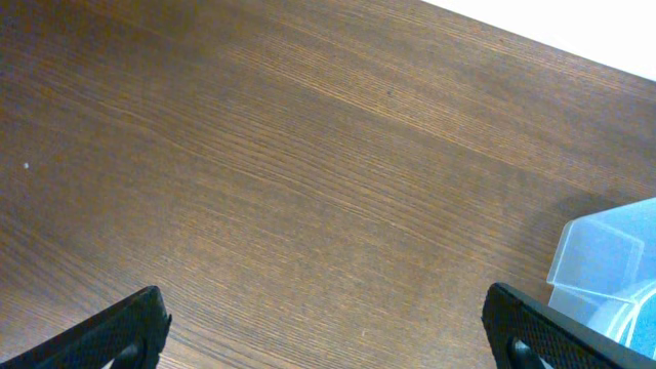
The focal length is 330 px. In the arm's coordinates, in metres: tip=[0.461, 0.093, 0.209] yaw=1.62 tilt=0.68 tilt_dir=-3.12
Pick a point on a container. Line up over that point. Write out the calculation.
Container: at (602, 273)
Where the gripper would land: (321, 275)
Gap right in the image ≈ 0.260 m
Gap up in the image ≈ 0.004 m
Image right, in the arm's axes = (cos(yaw), sin(yaw)) = (cos(1.62), sin(1.62)) = (-0.049, 0.999)
Image up, in the arm's axes = (-sin(yaw), cos(yaw)) = (-0.999, -0.049)
Move = gap right × image right + gap up × image up = 0.260 × (-0.049, 0.999) + 0.004 × (-0.999, -0.049) = (-0.017, 0.260) m
New position = tip + move = (0.461, 0.093) + (-0.017, 0.260) = (0.444, 0.353) m
Length of the move = √((-0.017)² + 0.260²) = 0.261 m
Lined up to begin with (within 0.02 m)? 0.261 ≥ 0.02, so no
